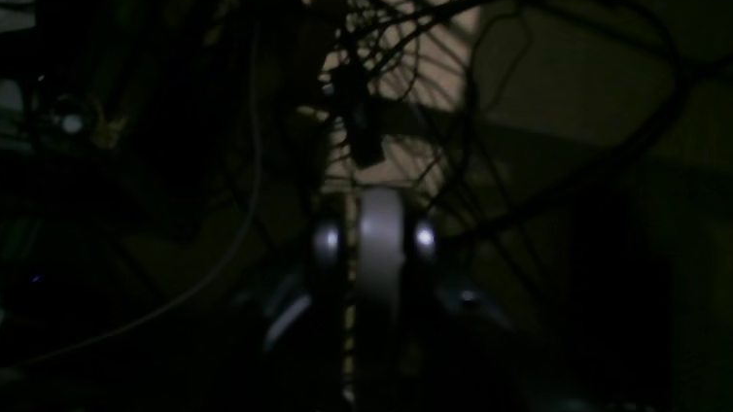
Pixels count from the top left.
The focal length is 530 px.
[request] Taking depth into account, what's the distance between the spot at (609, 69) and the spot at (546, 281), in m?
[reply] roughly 0.354 m
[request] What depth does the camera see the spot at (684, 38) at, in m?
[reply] About 0.829 m.
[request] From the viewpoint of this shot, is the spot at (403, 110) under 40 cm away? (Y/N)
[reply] N
